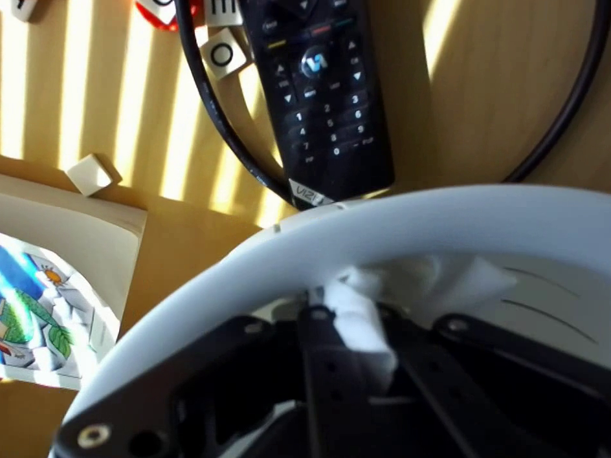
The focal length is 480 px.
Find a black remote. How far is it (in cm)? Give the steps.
Position in the image: (309, 39)
Opposite edges: (267, 105), (378, 82)
Apparent span = sqrt((378 - 267)**2 + (105 - 82)**2) = 113 px
True span ~ 5.3 cm
Distance = focal length * true span / apparent span = 480 * 5.3 / 113 = 22.5 cm
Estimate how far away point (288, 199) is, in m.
0.26
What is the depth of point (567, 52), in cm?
24.5
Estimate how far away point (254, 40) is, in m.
0.22
